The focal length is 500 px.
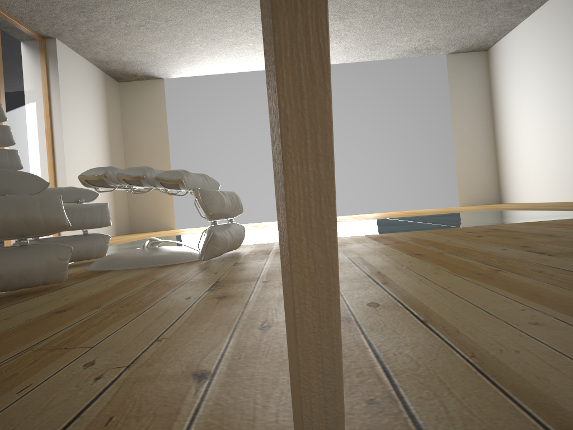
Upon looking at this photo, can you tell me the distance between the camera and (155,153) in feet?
26.3

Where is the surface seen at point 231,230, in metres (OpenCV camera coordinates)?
(-0.25, 0.14, 2.22)

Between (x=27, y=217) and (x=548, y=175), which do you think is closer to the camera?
(x=27, y=217)

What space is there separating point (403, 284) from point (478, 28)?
264 inches

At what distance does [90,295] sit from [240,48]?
6.01 metres

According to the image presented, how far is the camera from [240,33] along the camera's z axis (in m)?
6.27

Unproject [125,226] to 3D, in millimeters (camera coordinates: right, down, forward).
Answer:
(-2535, 415, 7816)

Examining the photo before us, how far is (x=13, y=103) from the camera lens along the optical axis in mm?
5175

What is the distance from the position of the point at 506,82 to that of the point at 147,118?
5563 millimetres

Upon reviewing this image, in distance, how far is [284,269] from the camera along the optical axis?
12.3 inches

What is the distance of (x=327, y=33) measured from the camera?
0.28m

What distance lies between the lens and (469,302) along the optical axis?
882mm

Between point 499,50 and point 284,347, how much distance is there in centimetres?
791

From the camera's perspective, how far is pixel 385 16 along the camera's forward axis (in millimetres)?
6101

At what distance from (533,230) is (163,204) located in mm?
6496

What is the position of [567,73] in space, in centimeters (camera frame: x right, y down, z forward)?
(325, -146, 573)

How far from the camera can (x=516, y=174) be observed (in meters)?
7.27

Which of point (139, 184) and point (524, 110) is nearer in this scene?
point (139, 184)

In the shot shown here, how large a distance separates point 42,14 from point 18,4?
0.30m

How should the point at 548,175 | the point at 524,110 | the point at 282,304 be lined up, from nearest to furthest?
the point at 282,304
the point at 548,175
the point at 524,110

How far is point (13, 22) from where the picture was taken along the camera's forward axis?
17.4 feet

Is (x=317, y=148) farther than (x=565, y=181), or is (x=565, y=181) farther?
(x=565, y=181)

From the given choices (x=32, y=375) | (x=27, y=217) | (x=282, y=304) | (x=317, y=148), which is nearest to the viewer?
(x=317, y=148)
